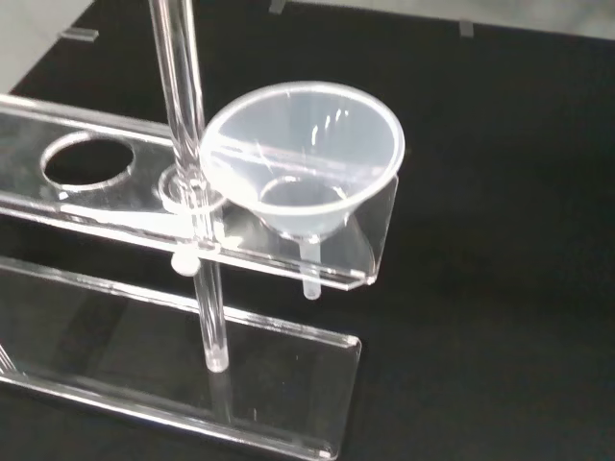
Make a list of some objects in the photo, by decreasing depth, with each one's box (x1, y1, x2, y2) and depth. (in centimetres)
1. clear glass tube: [0, 345, 17, 374], 42.0 cm
2. translucent plastic funnel: [200, 82, 405, 245], 28.9 cm
3. clear acrylic rack: [0, 0, 405, 460], 28.8 cm
4. clear glass tube: [150, 0, 229, 373], 22.9 cm

